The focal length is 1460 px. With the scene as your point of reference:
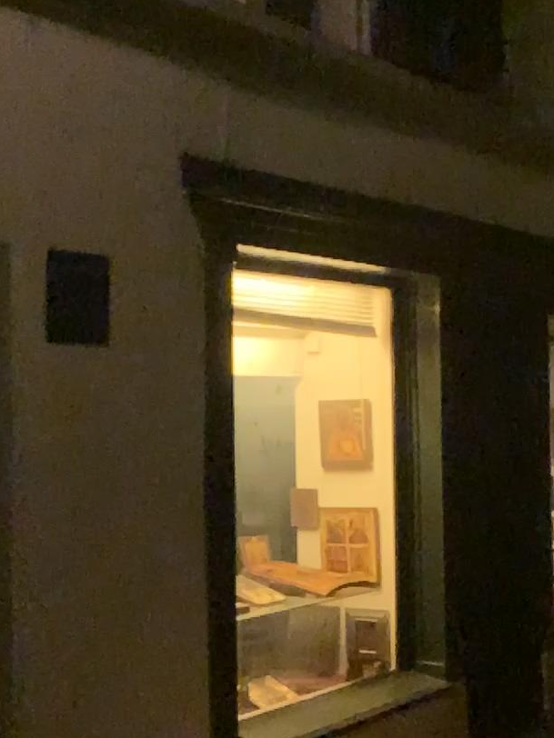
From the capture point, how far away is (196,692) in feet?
15.9

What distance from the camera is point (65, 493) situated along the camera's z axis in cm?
448

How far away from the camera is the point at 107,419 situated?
4.66 m

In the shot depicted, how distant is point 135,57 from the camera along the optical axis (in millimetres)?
4742

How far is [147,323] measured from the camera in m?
4.80

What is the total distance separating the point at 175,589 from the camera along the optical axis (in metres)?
4.84

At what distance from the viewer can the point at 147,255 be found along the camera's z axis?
15.8ft
